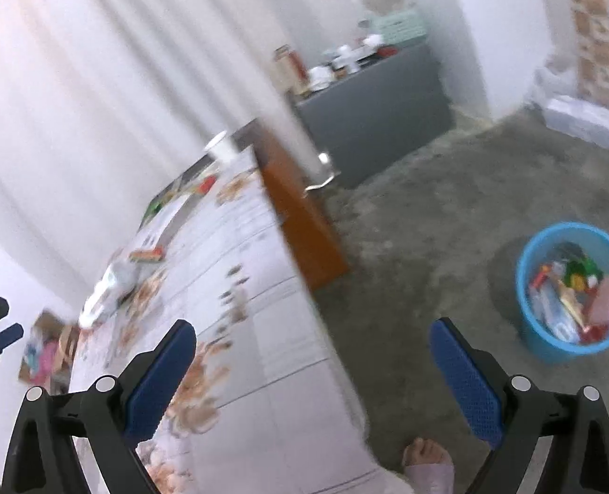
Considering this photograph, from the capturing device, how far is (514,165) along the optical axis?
77.1 centimetres

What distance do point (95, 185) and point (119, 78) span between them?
0.440m

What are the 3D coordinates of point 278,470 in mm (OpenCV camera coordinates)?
(-19, 155, 156)

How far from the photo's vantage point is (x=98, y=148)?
870 mm

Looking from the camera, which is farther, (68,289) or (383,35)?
(68,289)

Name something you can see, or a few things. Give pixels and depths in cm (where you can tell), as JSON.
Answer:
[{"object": "flat pack", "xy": [597, 127]}, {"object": "grey cabinet", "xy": [376, 116], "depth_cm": 95.2}, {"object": "orange cabinet", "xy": [300, 221], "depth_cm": 71.4}, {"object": "blue bin", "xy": [576, 293]}, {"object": "packet", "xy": [110, 285], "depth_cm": 42.6}]

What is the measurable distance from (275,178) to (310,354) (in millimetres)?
471

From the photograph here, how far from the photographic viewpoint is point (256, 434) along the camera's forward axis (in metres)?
0.182

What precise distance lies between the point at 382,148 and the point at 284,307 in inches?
37.61

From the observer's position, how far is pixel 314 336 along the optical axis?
0.708 feet

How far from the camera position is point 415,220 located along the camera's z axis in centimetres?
85.0

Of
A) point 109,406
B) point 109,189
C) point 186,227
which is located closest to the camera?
point 109,406

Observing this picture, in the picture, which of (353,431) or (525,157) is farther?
(525,157)

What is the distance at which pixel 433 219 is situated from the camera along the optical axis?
81.7cm

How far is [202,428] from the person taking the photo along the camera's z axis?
8.05 inches

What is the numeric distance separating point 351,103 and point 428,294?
67.0 cm

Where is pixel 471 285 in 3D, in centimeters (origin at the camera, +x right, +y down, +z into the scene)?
(41.3, 9.6, 63.0)

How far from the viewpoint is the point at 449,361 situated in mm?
85
